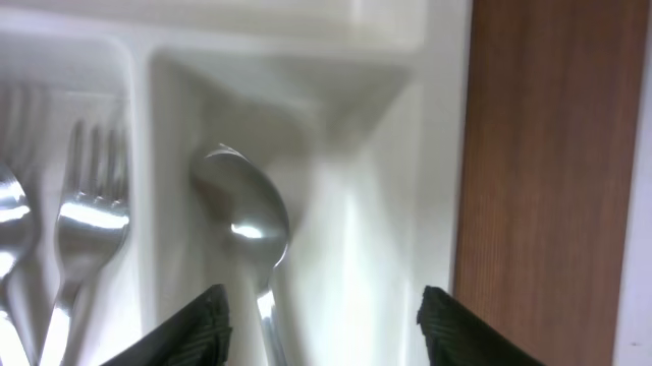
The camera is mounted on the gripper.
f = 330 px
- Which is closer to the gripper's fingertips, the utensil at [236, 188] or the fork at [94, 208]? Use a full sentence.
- Among the utensil at [236, 188] and the fork at [94, 208], the end effector's fingertips are closer to the utensil.
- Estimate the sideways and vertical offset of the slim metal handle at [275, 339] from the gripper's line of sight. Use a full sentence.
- To point right at the slim metal handle at [275, 339], I need to shift 2.6 cm to the left and 7.8 cm down.
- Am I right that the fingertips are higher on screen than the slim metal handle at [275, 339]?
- Yes.
